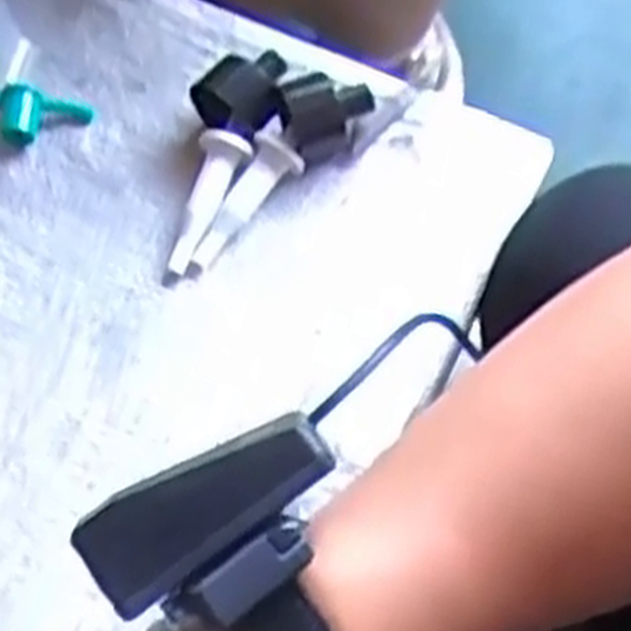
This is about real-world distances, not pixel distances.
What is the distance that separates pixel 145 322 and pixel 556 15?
2.440ft

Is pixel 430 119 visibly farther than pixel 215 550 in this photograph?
Yes

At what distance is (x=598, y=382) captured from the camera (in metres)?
0.314

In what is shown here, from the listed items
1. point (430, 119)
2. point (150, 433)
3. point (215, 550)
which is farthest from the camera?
point (430, 119)

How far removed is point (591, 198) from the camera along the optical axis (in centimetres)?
45.0

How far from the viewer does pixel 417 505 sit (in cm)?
32.4

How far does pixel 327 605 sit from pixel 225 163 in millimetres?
198

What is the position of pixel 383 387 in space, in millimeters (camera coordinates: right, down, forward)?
(24, 25, 420)

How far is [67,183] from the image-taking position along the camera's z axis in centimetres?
46.8

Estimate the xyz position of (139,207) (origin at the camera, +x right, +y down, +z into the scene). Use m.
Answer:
(-0.069, -0.042, 0.461)

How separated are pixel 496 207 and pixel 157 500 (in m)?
0.199

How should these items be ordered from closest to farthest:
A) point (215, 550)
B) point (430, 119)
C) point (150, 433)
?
point (215, 550) < point (150, 433) < point (430, 119)

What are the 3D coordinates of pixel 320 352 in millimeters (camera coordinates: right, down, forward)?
(2, 13, 437)

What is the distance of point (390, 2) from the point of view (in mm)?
754

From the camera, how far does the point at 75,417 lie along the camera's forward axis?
0.427m

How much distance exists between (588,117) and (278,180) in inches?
26.38

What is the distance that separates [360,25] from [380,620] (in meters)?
0.534

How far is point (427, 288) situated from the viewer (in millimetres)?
447

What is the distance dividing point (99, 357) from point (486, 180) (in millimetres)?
163

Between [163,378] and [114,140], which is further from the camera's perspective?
[114,140]

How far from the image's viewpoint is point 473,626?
31.6 centimetres

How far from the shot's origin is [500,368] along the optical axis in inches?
13.18

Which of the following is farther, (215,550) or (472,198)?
(472,198)
